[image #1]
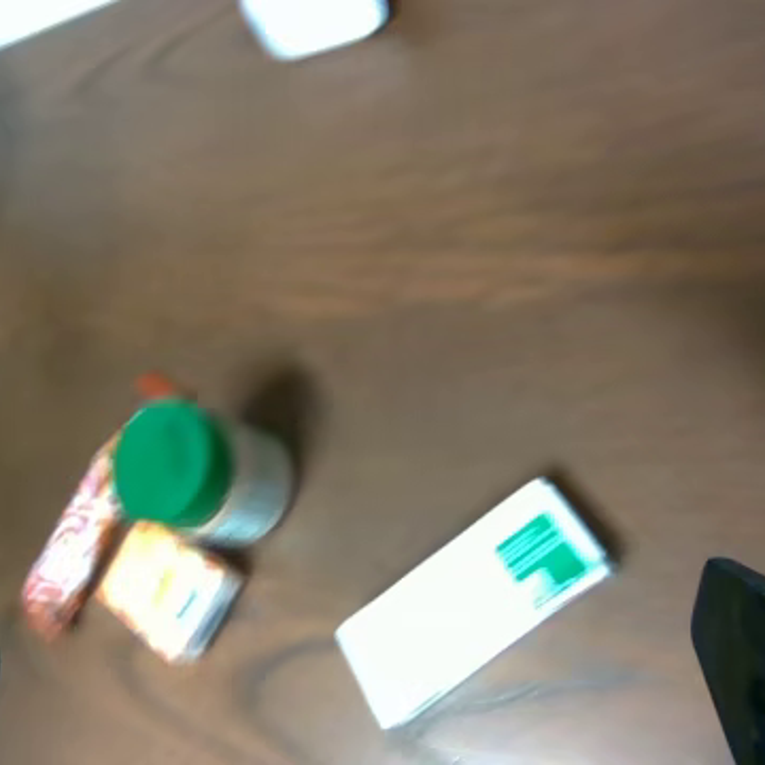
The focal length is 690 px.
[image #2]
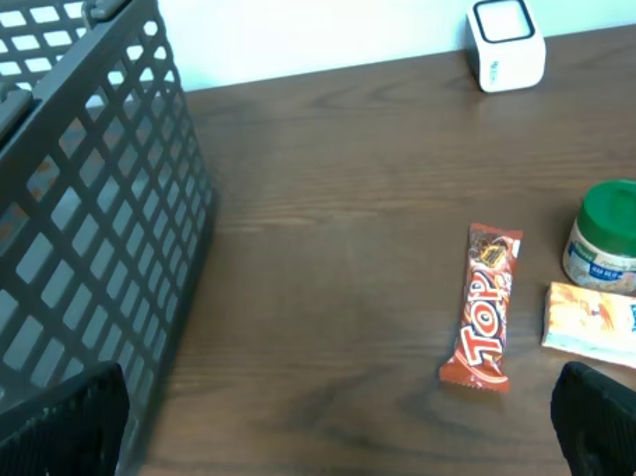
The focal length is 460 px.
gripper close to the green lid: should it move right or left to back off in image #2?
Left
